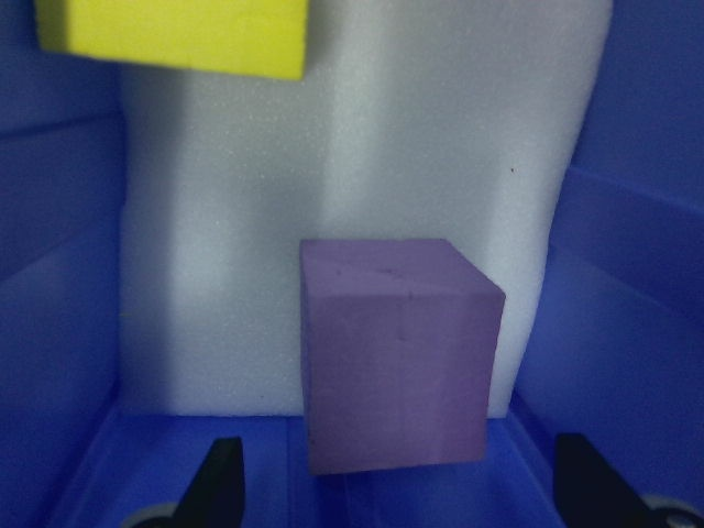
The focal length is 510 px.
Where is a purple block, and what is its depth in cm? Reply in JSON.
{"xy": [402, 316], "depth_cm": 15.4}
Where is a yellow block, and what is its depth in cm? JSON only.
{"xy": [248, 37], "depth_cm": 12.2}
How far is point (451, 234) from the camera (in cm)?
20.9
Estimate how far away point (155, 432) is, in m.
0.211
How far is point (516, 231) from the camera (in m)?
0.211
